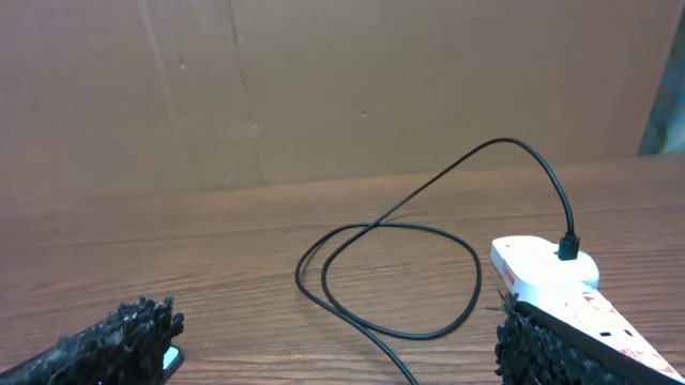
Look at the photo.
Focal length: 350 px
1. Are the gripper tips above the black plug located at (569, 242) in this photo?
No.
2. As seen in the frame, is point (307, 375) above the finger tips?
No.
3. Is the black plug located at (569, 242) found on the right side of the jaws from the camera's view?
Yes.
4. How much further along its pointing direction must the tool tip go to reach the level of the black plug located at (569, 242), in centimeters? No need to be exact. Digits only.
17
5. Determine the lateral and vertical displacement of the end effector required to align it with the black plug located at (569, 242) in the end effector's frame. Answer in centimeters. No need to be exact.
19 right and 8 down
